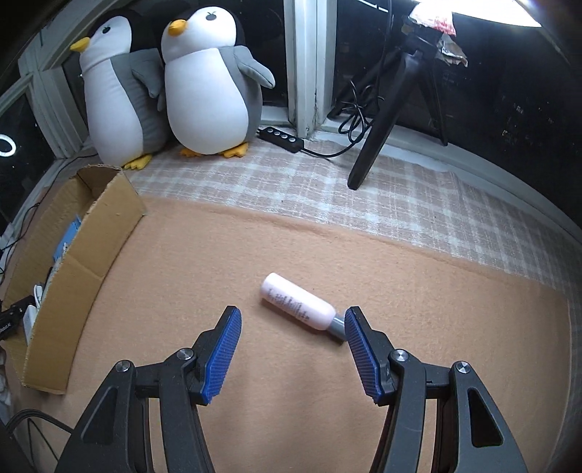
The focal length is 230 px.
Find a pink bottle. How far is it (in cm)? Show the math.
Location: (297, 306)
Endpoints: (298, 320), (313, 294)
Span in pixels = sqrt((313 - 298)^2 + (320 - 294)^2) = 30 px
True span ≈ 2.0 cm
Depth = focal length * true span / span in pixels = 230 * 2.0 / 30 = 15.3 cm
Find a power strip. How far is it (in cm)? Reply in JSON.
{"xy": [282, 136], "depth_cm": 27.3}
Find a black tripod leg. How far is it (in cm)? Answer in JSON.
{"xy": [378, 131], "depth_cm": 18.3}
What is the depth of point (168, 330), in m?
0.155
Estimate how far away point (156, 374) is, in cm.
6.6
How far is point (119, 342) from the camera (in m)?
0.147
